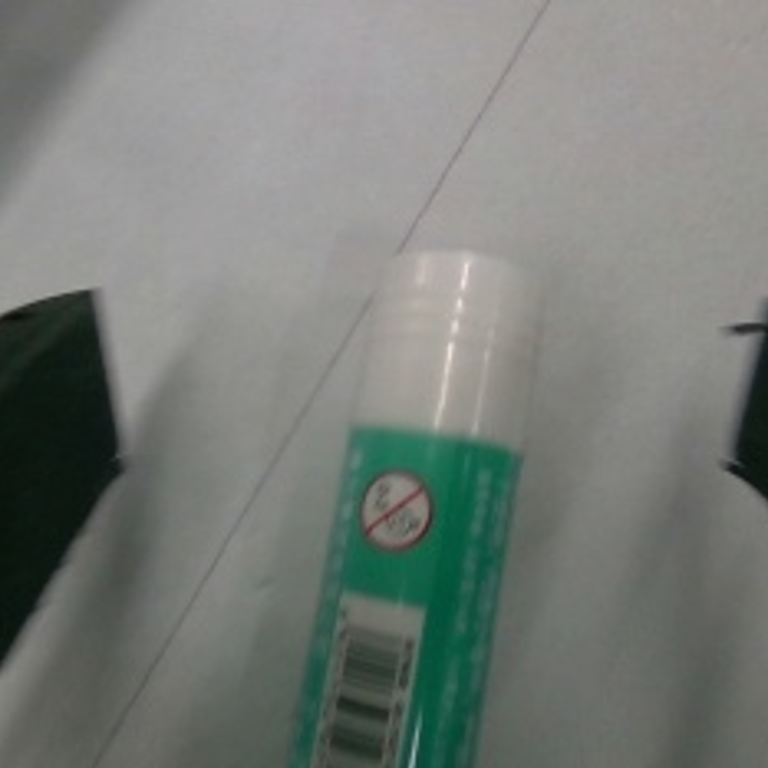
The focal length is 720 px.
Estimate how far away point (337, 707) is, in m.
0.09
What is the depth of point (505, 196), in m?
0.12
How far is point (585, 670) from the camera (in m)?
0.11
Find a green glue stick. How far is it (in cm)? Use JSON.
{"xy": [410, 591], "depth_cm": 8.6}
